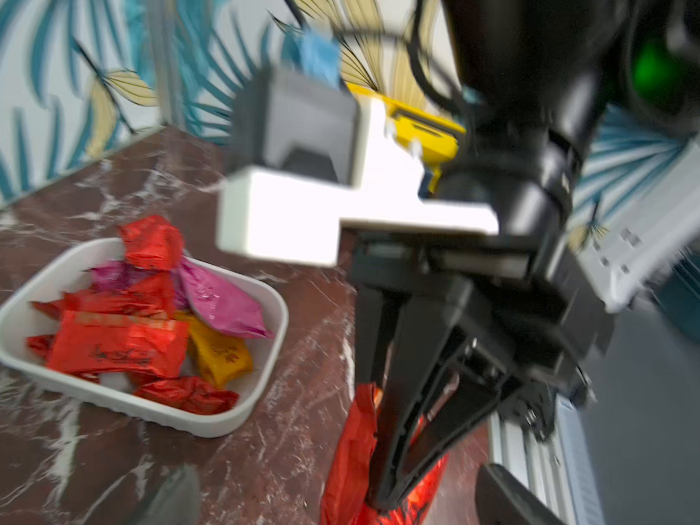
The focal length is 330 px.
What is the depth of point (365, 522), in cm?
12.5
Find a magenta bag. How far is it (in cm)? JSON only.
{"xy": [226, 309], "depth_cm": 35.9}
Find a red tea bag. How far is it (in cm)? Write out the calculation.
Location: (98, 342)
Edges: (115, 371), (119, 315)
Span in the image = √((119 - 115)² + (371 - 315)²) = 56 px
Real span ≈ 4.9 cm
Distance = focal length · real span / span in the image = 330 · 4.9 / 56 = 28.9 cm
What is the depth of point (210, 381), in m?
0.333
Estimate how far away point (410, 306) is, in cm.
12.3
